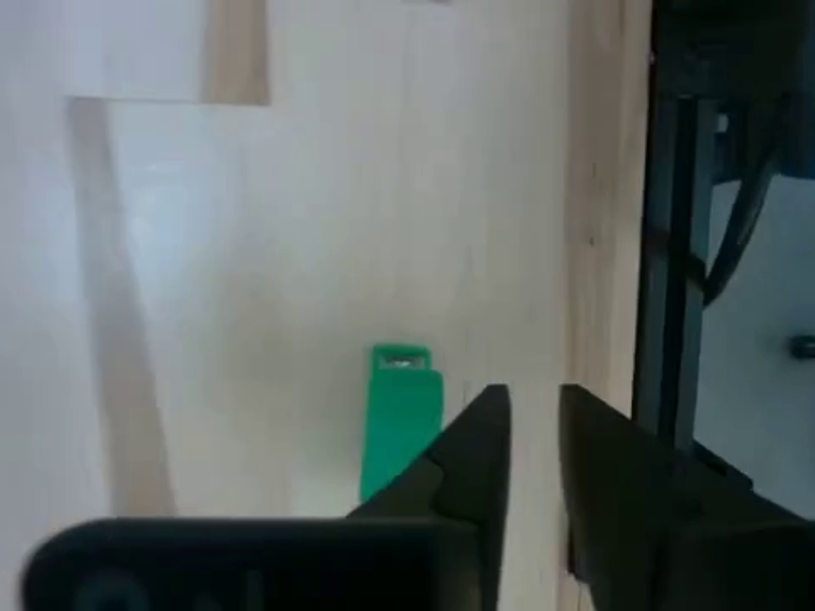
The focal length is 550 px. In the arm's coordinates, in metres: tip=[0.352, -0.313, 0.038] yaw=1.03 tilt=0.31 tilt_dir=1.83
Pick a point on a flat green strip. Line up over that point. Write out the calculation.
Flat green strip: at (401, 423)
Where the gripper would land: (487, 358)
Error right in the image ≈ -0.025 m
Error up in the image ≈ -0.010 m
Image right, in the arm's axes = (cos(yaw), sin(yaw)) = (cos(1.03), sin(1.03)) = (0.515, 0.857)
Image up, in the arm's axes = (-sin(yaw), cos(yaw)) = (-0.857, 0.515)
Move = error right × image right + error up × image up = -0.025 × (0.515, 0.857) + (-0.010) × (-0.857, 0.515) = (-0.004, -0.027) m
Goal = tip + move = (0.352, -0.313) + (-0.004, -0.027) = (0.348, -0.340) m
Length of the move = √((-0.004)² + (-0.027)²) = 0.027 m
Lined up to begin with (within 0.02 m)? 0.027 ≥ 0.02, so no
